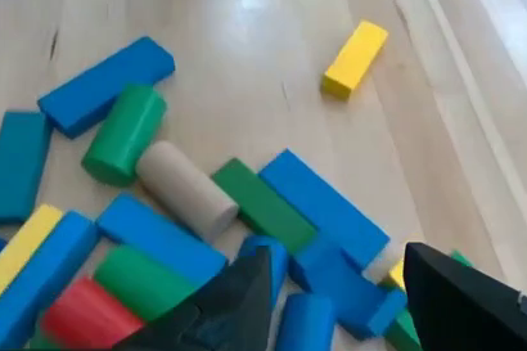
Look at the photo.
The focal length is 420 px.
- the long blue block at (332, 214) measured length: 0.09 m
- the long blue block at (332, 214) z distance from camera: 0.26 m
